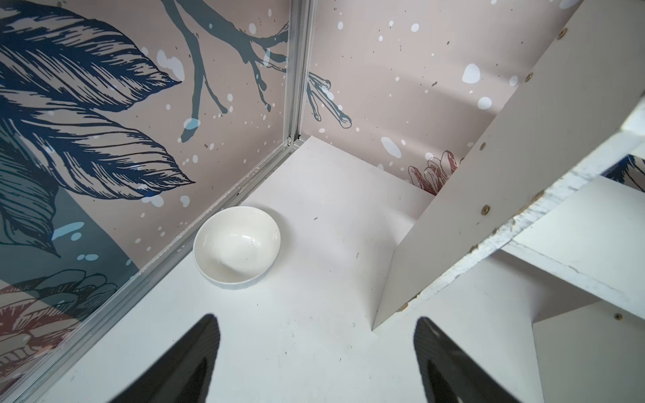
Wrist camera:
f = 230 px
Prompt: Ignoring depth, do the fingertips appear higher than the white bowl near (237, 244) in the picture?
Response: No.

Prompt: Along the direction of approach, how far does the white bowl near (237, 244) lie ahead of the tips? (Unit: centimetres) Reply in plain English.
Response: The forward offset of the white bowl near (237, 244) from the gripper's fingertips along the gripper's pointing direction is 23.3 centimetres.

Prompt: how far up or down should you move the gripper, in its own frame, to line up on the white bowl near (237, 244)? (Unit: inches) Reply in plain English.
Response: The up/down move of the end effector in its own frame that lines it up with the white bowl near (237, 244) is 5.6 inches down.

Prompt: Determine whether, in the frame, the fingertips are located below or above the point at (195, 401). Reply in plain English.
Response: The fingertips appear above the point at (195, 401) in the frame.

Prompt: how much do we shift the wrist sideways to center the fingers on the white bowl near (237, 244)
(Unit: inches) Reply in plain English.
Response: Laterally, the white bowl near (237, 244) lies away from the gripper tips by 5.2 inches to the left.

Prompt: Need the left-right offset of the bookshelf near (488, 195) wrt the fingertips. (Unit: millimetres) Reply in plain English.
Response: Lining my fingers up with the bookshelf near (488, 195) takes a sideways move of 133 millimetres to the right.

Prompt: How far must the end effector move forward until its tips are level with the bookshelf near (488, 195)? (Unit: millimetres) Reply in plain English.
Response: The remaining forward travel before the fingers are even with the bookshelf near (488, 195) is 96 millimetres.

